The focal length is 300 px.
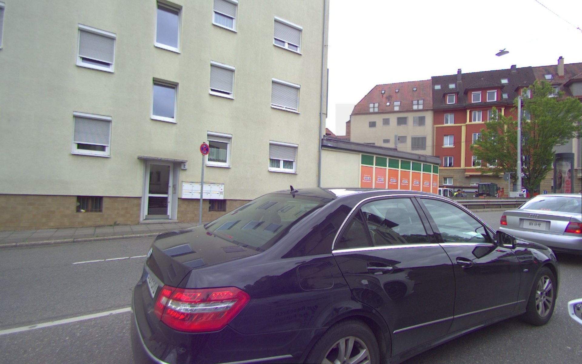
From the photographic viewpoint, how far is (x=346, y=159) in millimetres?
16864

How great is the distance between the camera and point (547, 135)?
81.1 ft

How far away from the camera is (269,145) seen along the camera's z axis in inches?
563

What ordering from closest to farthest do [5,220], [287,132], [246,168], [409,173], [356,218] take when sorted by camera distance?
[356,218] → [5,220] → [246,168] → [287,132] → [409,173]

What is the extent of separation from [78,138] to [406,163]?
1756cm

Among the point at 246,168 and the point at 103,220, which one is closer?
the point at 103,220

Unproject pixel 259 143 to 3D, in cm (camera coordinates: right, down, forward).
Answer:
(-155, -183, 1384)

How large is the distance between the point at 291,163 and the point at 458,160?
4112 centimetres

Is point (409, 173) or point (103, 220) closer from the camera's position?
point (103, 220)

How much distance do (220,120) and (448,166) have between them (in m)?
44.2

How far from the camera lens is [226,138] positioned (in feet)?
43.0

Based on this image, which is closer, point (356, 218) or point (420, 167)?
point (356, 218)

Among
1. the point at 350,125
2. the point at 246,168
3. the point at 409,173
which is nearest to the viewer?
the point at 246,168

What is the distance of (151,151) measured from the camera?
11357mm

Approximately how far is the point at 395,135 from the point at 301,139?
3940 centimetres

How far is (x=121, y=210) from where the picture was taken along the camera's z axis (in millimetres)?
10843

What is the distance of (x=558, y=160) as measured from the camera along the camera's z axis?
1093 inches

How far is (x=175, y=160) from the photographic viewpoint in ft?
39.0

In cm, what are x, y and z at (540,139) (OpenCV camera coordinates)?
(2074, -362, 2501)

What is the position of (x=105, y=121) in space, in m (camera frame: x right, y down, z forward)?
(-6.70, -2.15, 10.68)

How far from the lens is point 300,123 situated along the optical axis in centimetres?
1511

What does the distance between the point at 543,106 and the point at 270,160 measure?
75.8 ft

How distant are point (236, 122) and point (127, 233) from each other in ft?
20.8
